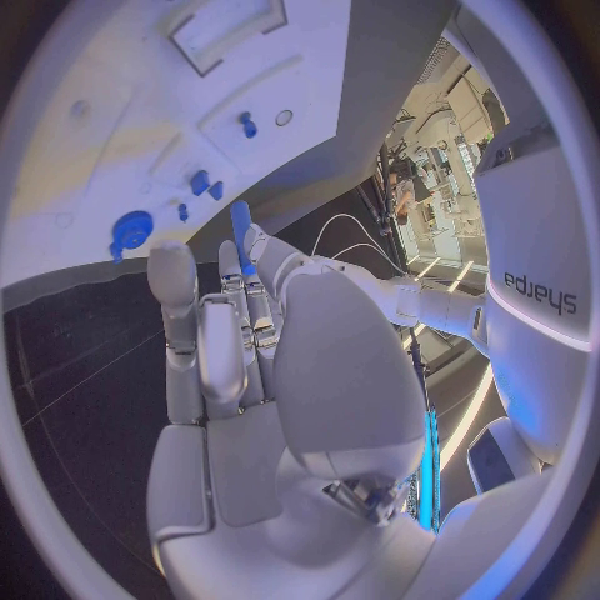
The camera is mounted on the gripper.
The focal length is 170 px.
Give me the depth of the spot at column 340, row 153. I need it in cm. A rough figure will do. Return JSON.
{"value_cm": 31}

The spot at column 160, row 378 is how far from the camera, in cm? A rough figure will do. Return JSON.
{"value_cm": 59}

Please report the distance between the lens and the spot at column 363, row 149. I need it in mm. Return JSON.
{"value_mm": 332}

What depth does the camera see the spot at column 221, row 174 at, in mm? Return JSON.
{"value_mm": 198}

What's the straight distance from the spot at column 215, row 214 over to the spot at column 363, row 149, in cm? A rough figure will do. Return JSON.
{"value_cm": 36}

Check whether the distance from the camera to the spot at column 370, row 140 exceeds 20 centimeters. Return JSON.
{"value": true}

